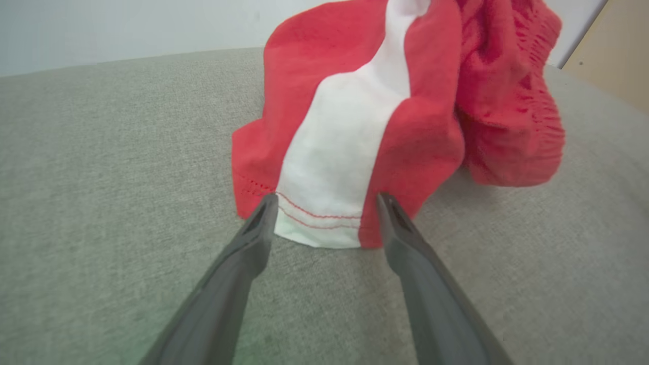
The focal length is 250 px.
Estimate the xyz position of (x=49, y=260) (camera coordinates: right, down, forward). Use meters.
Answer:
(-0.112, 0.027, 0.094)

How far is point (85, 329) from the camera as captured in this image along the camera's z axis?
0.270ft

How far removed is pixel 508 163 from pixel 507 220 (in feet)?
0.168

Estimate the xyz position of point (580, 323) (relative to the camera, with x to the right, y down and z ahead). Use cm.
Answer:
(12.8, 6.4, 11.5)

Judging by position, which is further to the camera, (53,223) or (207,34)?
(207,34)

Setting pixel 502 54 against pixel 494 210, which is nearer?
pixel 502 54

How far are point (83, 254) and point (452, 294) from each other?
138mm

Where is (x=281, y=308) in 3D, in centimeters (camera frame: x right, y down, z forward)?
(-1.7, 4.6, 9.8)

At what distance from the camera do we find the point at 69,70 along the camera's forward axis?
0.671 ft

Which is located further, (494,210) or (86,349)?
(494,210)

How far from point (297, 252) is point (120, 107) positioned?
6.52 inches

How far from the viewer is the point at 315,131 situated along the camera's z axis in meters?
0.106

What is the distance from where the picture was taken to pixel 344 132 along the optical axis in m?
0.102

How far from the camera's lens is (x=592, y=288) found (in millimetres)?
129

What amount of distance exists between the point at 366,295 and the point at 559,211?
0.508 ft

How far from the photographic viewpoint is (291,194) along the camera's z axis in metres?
0.112

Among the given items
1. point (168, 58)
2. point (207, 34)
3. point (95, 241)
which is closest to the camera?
point (95, 241)

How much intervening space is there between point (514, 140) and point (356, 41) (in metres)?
0.097

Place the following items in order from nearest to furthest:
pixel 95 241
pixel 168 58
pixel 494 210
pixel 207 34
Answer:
pixel 95 241
pixel 494 210
pixel 168 58
pixel 207 34

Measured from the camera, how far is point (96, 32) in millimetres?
342

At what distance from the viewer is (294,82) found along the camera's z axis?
0.118 metres

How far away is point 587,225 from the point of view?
0.159 metres

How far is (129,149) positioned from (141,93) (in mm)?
74
